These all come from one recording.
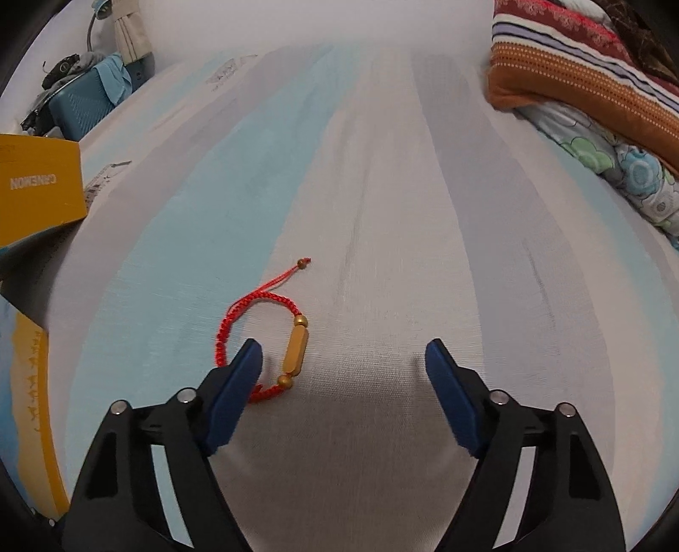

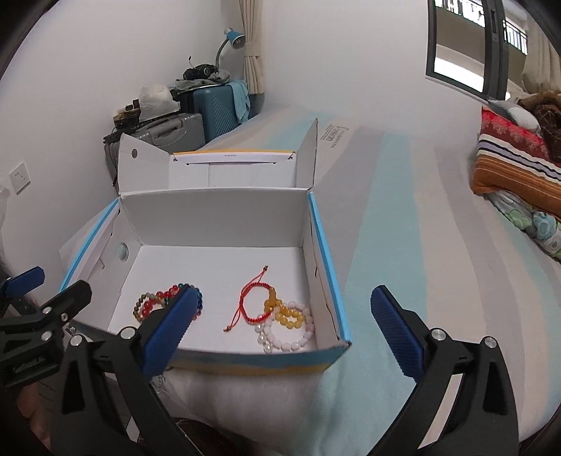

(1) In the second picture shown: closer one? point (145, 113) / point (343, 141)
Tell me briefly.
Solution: That's point (145, 113).
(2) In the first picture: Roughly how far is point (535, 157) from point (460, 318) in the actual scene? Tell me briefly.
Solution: Estimated: 0.385 m.
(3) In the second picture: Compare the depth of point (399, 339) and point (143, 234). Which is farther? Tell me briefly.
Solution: point (143, 234)
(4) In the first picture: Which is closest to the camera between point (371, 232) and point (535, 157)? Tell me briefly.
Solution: The nearer one is point (371, 232).
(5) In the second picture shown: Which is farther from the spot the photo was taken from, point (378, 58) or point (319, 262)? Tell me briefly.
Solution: Point (378, 58) is more distant.
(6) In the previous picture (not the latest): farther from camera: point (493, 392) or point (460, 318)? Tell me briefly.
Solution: Point (460, 318) is further away.
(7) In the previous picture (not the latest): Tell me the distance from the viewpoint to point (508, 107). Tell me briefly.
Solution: 0.431 m or so.
